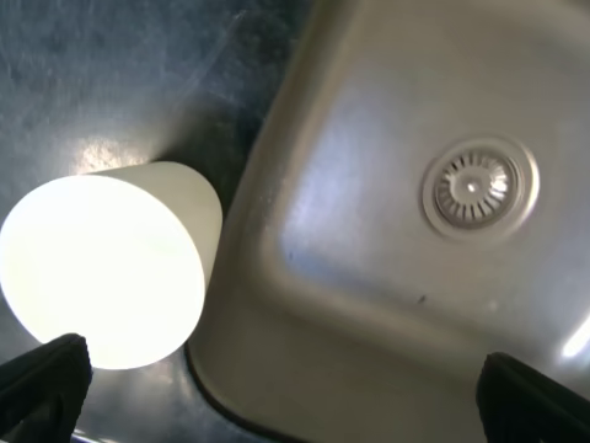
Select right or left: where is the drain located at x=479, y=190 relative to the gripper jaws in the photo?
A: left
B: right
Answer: B
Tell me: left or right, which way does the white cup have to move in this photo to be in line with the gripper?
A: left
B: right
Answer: B
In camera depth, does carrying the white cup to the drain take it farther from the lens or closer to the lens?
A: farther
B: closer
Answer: A
